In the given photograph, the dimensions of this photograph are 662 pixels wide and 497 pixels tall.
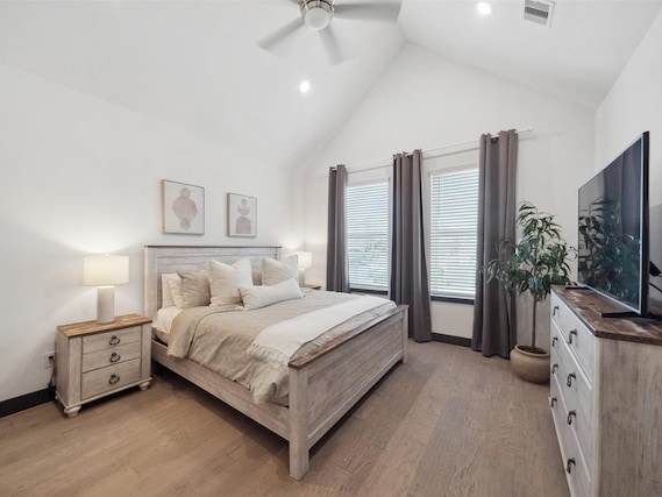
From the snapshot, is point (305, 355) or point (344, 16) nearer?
point (305, 355)

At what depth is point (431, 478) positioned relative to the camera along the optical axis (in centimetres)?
161

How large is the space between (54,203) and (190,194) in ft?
4.09

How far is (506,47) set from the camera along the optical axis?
277 cm

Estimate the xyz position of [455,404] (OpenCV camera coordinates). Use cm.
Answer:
(101, 128, 237)

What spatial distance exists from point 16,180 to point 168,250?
1.28 metres

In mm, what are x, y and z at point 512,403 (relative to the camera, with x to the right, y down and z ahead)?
(1480, 1271, 2400)

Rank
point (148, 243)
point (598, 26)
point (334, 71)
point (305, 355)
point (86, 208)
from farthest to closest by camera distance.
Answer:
point (334, 71) > point (148, 243) > point (86, 208) > point (598, 26) > point (305, 355)

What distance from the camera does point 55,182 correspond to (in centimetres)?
224

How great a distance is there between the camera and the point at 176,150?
3139 mm

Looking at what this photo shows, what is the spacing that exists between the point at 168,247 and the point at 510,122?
419 cm

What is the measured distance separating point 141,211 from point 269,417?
244 cm

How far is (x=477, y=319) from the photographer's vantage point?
3.50 meters

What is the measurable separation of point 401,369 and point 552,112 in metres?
3.26

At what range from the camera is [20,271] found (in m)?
2.06

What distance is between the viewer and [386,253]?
4344mm

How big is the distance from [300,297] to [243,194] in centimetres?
185

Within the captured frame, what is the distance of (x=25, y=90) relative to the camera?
2081 mm

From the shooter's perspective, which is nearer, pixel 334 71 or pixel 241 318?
pixel 241 318

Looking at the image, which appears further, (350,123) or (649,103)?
(350,123)

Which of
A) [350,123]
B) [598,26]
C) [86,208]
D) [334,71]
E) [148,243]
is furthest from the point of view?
[350,123]

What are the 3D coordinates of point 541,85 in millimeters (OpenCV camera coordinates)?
(2218, -1733, 3113)

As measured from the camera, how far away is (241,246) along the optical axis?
3879 mm
